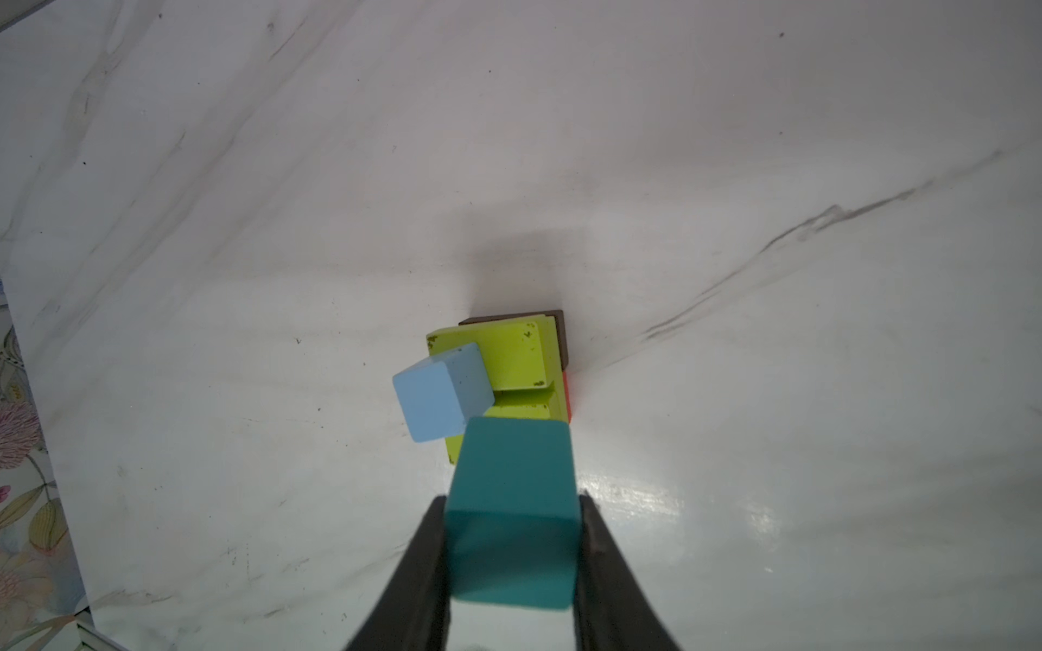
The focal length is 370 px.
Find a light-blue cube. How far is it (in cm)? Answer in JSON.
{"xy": [443, 387], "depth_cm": 14.9}
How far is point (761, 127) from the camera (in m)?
0.159
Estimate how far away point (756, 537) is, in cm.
18.7
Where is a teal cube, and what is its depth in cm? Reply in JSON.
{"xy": [512, 507], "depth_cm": 7.9}
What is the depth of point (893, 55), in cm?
14.1
